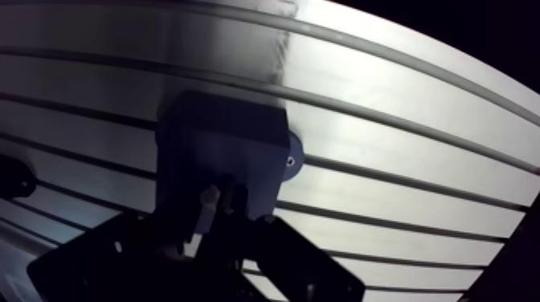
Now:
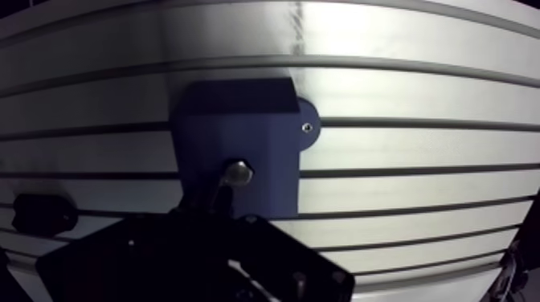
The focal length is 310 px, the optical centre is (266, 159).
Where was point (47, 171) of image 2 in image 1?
[16, 135]
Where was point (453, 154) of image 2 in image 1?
[410, 212]
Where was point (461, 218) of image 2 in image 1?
[406, 273]
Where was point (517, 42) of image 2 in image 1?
[501, 117]
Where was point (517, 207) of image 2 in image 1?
[463, 274]
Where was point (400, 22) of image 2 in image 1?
[386, 74]
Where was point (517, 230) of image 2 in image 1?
[461, 294]
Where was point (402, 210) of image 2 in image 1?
[347, 253]
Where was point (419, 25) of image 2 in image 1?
[404, 81]
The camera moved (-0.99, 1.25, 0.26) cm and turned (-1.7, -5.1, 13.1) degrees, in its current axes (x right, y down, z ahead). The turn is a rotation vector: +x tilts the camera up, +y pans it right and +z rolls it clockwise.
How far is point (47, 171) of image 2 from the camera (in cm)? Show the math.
Same point in image 1: (16, 135)
Lens distortion: too large to triangulate
Depth ≈ 27.1 cm
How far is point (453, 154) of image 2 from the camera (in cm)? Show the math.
Same point in image 1: (410, 212)
Lens distortion: too large to triangulate
Depth ≈ 25.8 cm
